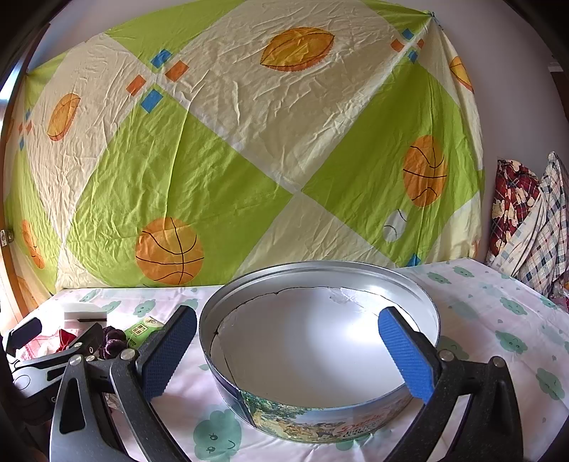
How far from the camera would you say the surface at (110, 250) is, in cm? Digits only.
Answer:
34.5
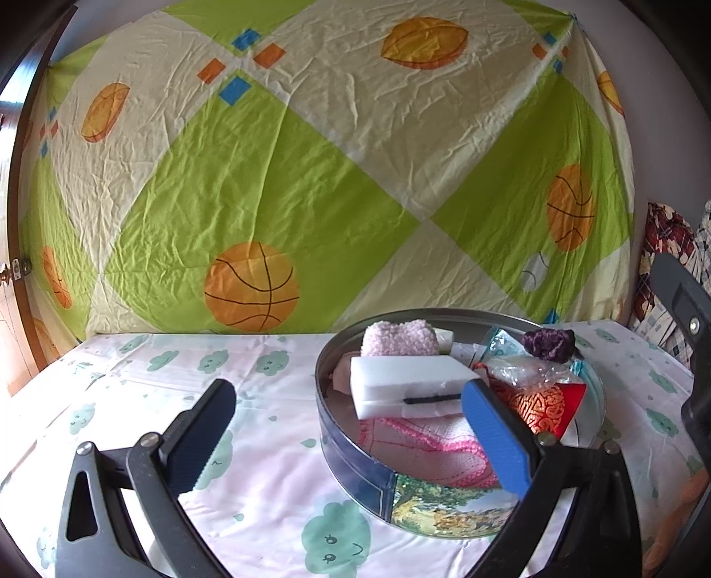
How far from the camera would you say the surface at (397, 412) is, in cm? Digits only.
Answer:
16.2
